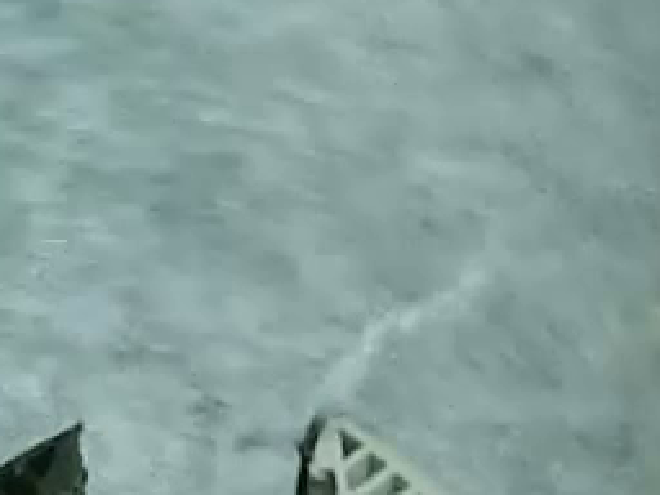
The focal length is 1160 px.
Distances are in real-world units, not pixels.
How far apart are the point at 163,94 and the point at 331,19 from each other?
0.93 inches

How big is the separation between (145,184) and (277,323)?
0.084 ft

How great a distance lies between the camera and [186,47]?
152 mm

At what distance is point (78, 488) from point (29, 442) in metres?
0.03

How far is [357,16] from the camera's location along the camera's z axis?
6.08 inches

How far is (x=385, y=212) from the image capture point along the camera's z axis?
15.7cm

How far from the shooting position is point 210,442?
0.16 meters

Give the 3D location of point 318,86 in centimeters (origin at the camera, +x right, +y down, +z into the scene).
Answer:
(-0.2, -2.1, 15.4)

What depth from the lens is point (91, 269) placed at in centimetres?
15.2

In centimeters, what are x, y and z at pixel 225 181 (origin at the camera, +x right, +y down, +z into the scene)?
(-1.4, -0.9, 15.4)

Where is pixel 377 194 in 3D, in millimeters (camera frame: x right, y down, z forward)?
(6, -7, 157)

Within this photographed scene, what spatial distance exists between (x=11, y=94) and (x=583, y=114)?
2.95 inches

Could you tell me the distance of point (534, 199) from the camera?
16.0cm

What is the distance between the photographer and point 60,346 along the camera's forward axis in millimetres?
153

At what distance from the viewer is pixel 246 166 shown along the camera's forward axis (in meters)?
0.15

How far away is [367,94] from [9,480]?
6.9 centimetres

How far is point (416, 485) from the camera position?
118 millimetres

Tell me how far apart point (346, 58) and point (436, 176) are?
2.0 cm
